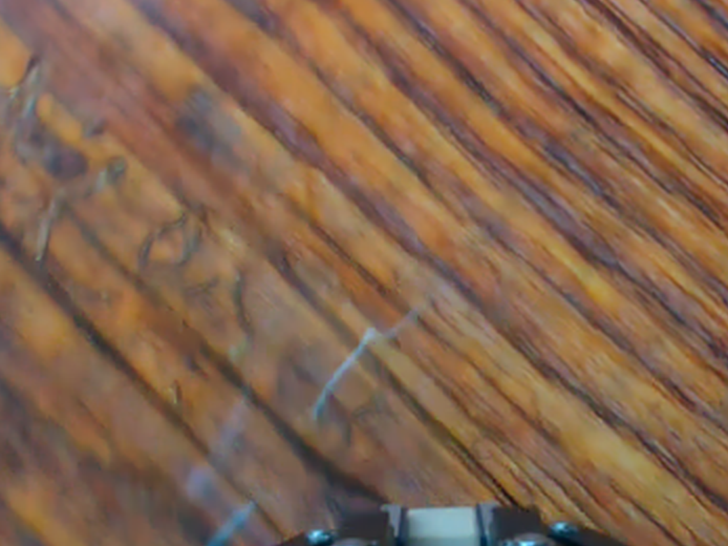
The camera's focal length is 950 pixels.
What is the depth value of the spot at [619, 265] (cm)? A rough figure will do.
37 centimetres

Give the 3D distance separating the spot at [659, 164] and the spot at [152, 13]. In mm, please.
212 millimetres

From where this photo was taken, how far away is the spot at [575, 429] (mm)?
375 millimetres

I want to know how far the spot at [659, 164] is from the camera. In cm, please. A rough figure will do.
37 centimetres

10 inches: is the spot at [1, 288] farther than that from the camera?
Yes

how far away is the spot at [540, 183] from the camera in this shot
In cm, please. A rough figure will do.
37 centimetres

